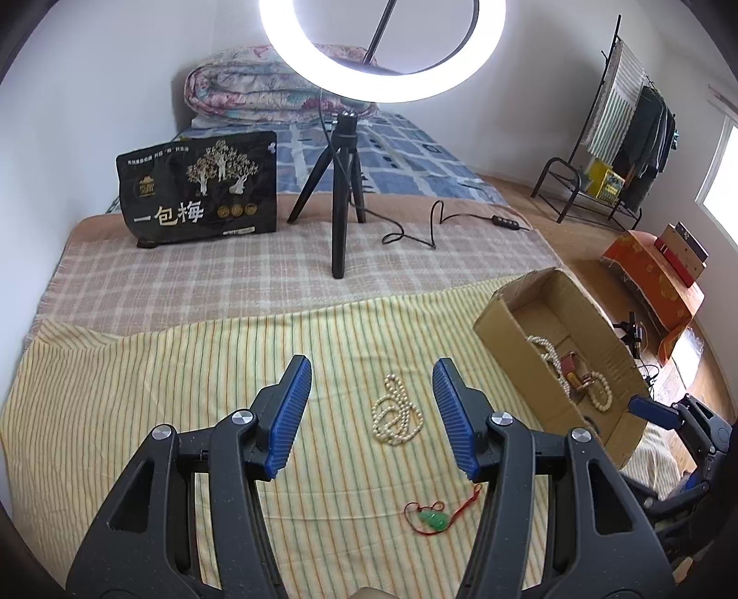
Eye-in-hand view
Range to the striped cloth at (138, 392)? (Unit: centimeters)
19.0
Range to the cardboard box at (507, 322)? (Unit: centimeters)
26.9
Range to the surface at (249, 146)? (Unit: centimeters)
30.2
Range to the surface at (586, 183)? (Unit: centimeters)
147.5
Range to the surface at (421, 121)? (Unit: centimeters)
143.3
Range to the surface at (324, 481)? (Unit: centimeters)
18.8
